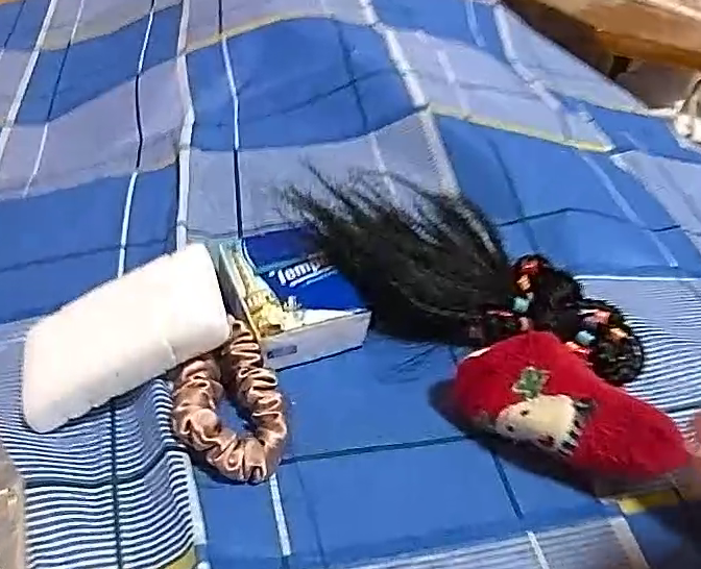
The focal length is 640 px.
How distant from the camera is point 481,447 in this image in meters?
0.26

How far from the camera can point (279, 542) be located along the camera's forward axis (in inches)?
8.72

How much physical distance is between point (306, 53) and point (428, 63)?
9.7 centimetres

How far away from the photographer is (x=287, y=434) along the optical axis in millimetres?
257

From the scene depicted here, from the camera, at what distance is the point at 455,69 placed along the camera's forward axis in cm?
50.9

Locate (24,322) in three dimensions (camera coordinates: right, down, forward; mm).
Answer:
(-170, 8, 305)

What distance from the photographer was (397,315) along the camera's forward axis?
11.82 inches

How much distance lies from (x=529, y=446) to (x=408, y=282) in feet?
0.30

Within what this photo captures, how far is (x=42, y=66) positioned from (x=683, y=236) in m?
0.63

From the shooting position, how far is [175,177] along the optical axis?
1.350ft

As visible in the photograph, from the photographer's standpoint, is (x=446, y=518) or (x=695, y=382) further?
(x=695, y=382)

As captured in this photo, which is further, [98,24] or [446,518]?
[98,24]

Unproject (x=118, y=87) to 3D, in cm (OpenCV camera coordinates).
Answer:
(-21.1, -18.9, 54.0)

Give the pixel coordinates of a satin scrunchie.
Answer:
(235, 407)

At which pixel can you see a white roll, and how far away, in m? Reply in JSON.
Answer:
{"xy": [120, 345], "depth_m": 0.258}

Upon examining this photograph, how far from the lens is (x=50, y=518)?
220 mm

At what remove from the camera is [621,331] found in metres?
0.29

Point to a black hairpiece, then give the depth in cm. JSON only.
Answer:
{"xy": [412, 251], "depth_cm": 29.7}

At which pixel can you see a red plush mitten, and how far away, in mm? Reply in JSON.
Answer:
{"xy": [569, 402], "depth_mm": 244}

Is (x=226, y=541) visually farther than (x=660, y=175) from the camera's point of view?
No

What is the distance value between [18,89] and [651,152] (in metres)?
0.60
